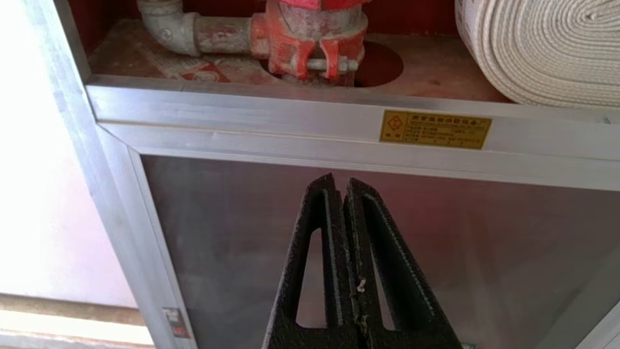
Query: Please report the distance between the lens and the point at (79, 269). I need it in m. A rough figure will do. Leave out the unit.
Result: 1.00
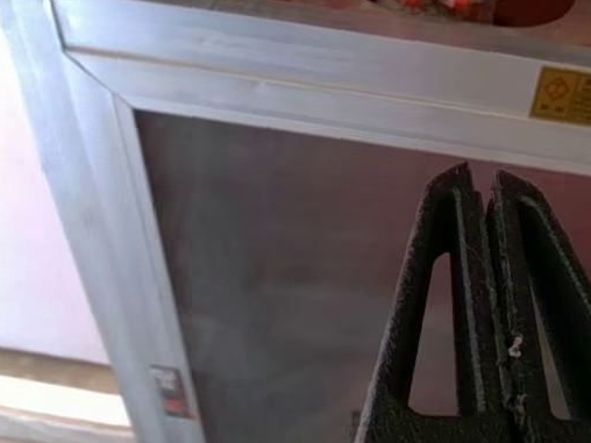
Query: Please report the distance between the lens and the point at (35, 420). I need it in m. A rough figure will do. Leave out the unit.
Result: 1.25
